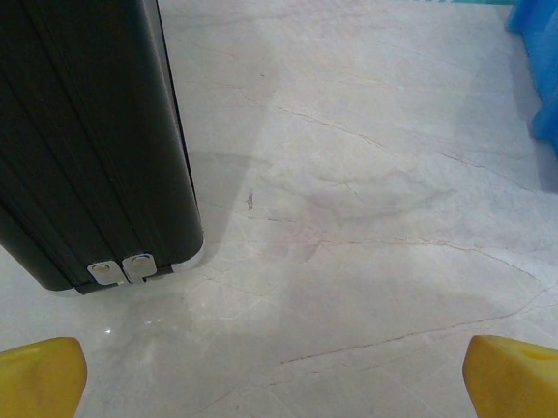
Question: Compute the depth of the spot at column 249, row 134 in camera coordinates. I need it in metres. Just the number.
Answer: 0.230

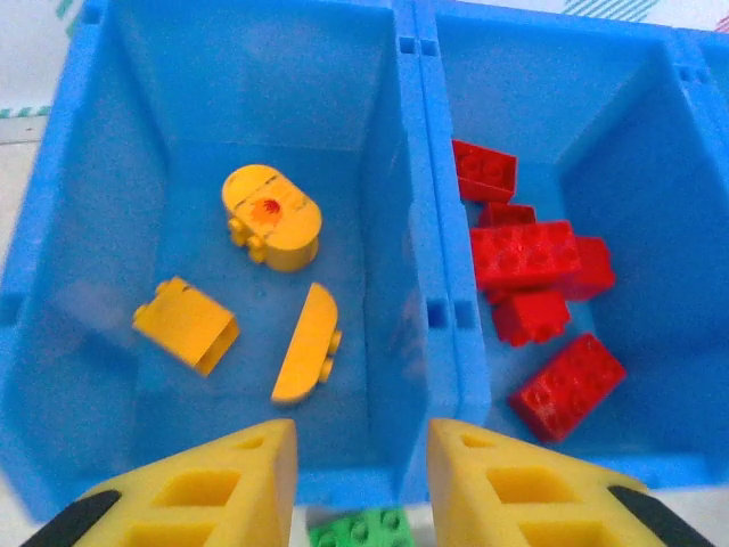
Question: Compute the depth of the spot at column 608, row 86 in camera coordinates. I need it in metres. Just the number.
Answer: 0.267

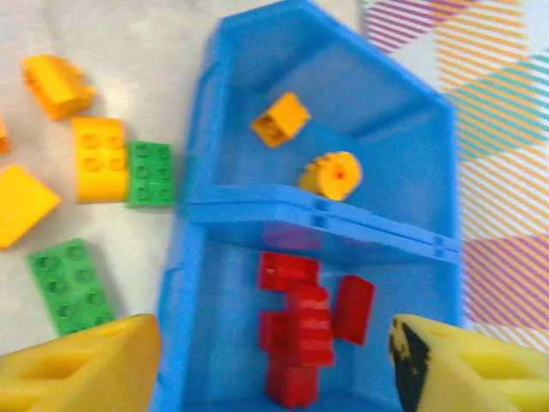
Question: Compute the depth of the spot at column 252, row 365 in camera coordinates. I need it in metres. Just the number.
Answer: 0.289

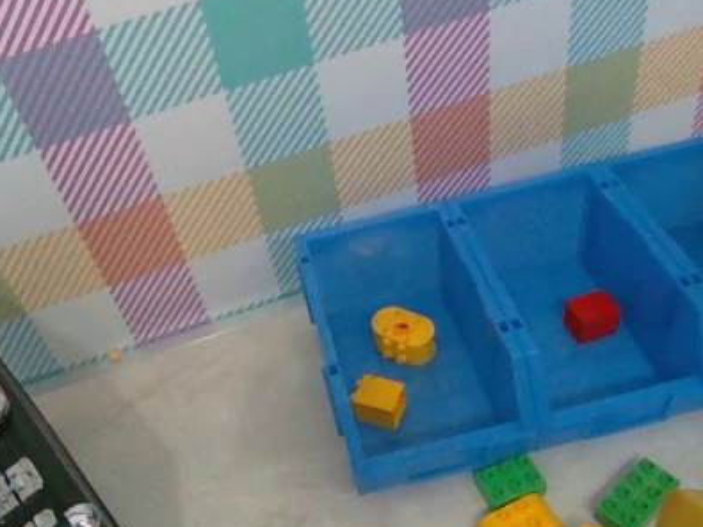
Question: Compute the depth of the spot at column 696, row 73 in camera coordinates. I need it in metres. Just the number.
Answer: 0.816

